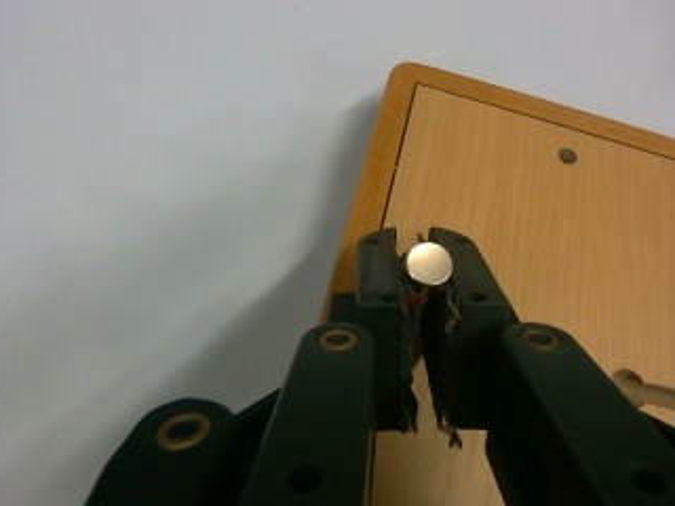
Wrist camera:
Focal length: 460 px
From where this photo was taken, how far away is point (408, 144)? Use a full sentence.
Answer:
Looking through the camera, point (408, 144) is about 133 mm away.
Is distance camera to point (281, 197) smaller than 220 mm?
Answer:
Yes.
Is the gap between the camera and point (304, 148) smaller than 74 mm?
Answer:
No.
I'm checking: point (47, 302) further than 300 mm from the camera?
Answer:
No.
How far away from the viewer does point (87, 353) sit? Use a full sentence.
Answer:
From where the picture was taken, point (87, 353) is about 124 mm away.
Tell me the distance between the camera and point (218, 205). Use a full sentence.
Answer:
The distance between the lens and point (218, 205) is 143 mm.
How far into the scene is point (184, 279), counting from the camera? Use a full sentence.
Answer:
The camera's distance to point (184, 279) comes out to 133 mm.
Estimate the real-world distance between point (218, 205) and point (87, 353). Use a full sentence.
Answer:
The vector from point (218, 205) to point (87, 353) has a length of 53 mm.
